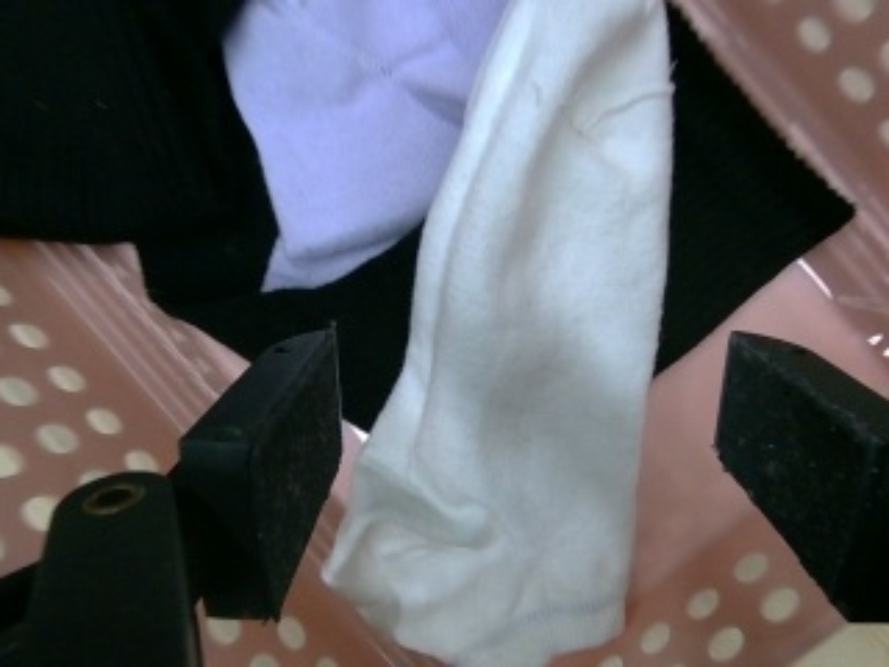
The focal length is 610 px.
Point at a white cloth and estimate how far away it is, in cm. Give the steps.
Position in the image: (479, 562)
Opposite edges: (416, 314), (653, 344)
Size in the image = √((653 − 416)² + (344 − 314)²) = 239 px
Real size ≈ 5.7 cm
Distance = focal length × real size / size in the image = 610 × 5.7 / 239 = 14.5 cm
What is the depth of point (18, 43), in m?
0.143
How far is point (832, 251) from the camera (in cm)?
15.7
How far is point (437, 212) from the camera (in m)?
0.129
